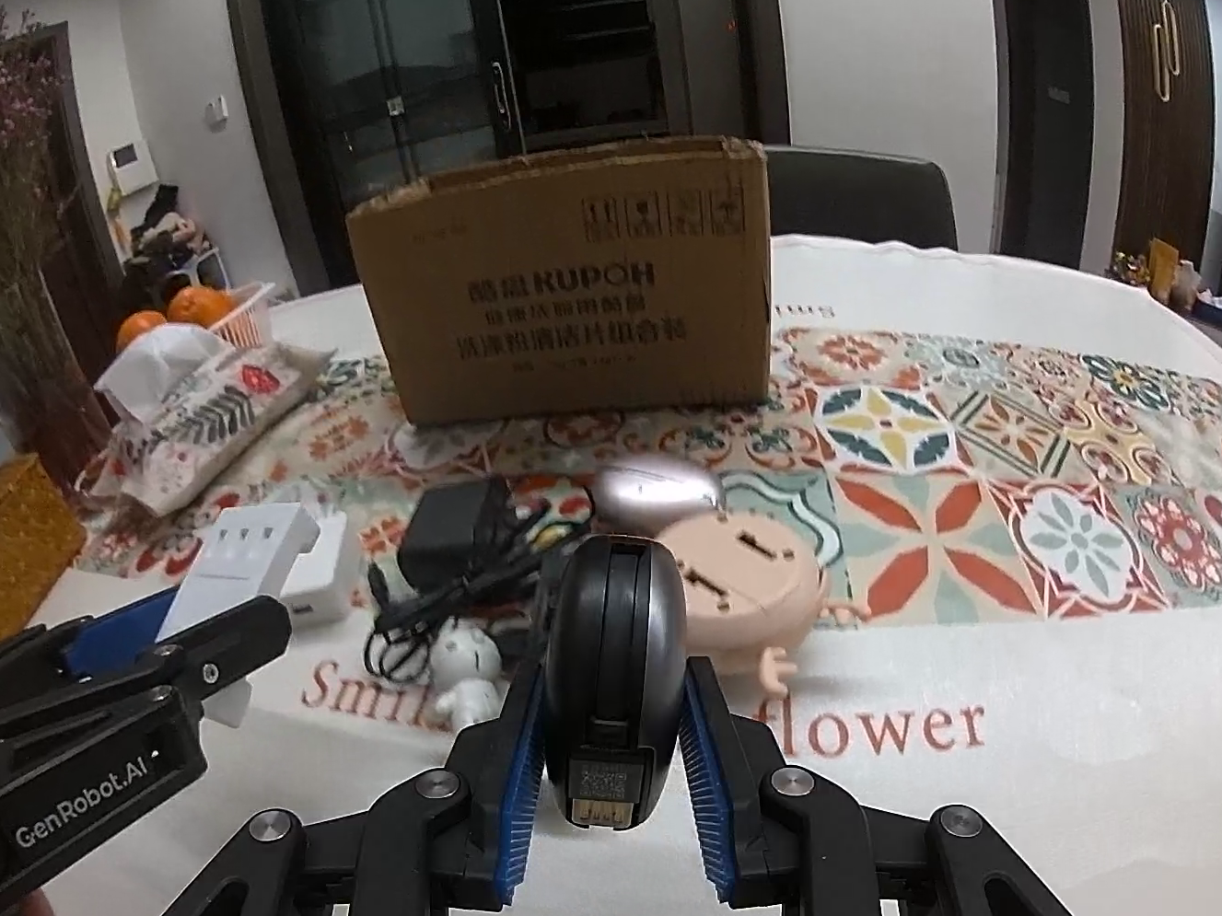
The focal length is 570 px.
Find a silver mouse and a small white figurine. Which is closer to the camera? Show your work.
Silver mouse: at (645, 492), depth ≈ 23.9 cm
Small white figurine: at (466, 658), depth ≈ 19.0 cm
Comparison: 19.0 < 23.9
Closer: small white figurine
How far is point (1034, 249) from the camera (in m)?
2.295
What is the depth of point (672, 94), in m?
1.280
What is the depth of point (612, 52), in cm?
244.6
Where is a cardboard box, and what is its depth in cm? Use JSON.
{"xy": [604, 276], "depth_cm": 27.6}
